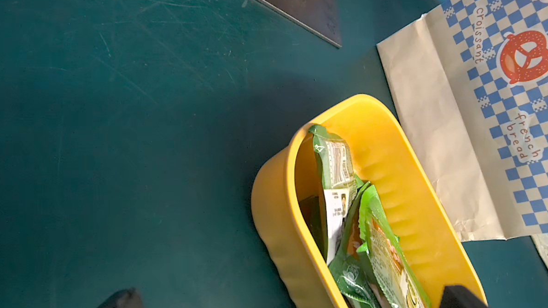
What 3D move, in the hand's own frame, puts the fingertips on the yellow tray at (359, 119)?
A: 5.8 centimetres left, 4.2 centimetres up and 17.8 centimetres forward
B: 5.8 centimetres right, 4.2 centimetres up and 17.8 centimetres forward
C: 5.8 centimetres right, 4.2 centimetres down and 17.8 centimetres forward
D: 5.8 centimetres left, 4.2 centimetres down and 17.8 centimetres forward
C
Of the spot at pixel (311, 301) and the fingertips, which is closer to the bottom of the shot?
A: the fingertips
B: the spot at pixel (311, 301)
B
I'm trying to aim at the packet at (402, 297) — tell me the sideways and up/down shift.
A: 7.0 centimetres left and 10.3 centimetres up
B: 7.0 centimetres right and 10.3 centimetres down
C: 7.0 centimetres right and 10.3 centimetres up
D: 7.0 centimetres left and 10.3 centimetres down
B
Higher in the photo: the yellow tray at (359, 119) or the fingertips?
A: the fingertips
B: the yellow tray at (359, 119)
B
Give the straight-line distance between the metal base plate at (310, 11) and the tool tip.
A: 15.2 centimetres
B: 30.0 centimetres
B
